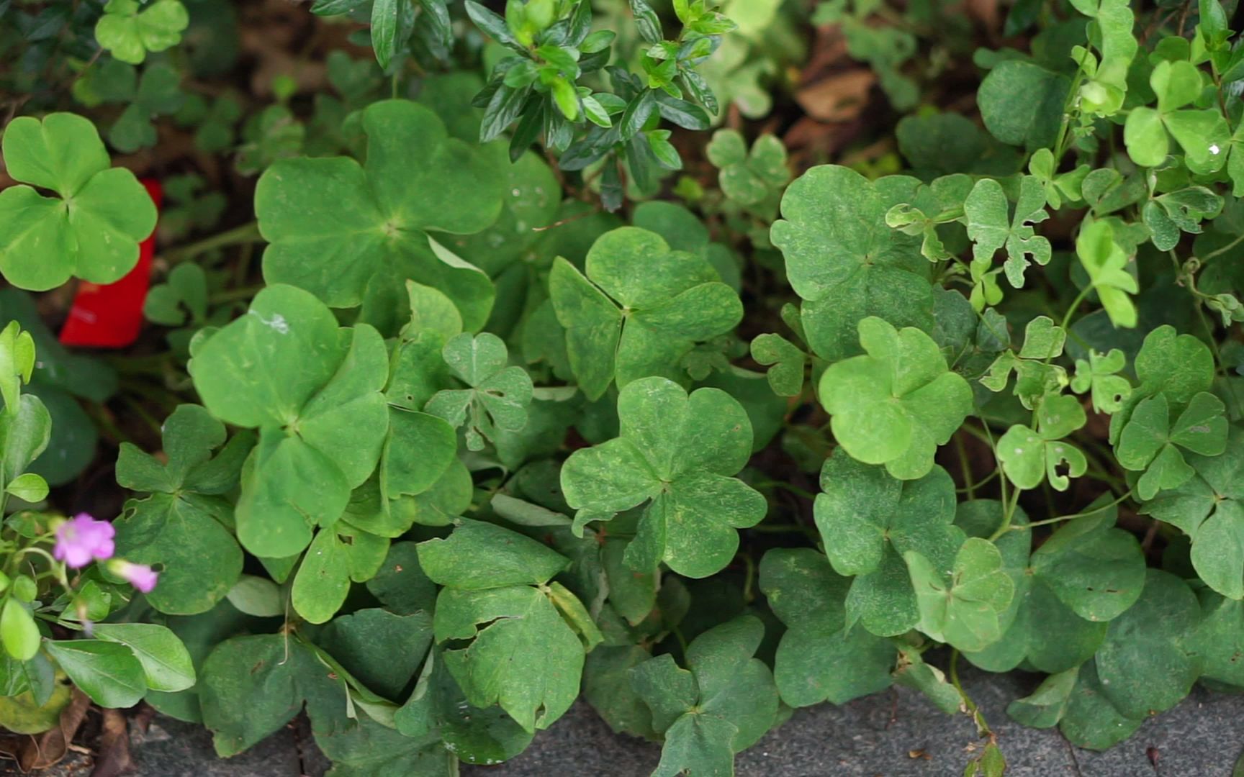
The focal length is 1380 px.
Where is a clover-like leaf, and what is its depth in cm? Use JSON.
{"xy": [295, 411], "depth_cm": 29.8}
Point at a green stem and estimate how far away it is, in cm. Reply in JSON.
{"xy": [1073, 516], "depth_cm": 31.9}
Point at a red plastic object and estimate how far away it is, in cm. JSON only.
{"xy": [114, 300], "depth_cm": 38.9}
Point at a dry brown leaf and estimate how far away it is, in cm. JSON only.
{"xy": [837, 96], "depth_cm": 46.3}
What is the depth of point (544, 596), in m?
0.314
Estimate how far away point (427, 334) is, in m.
0.323
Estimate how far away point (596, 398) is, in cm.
33.5
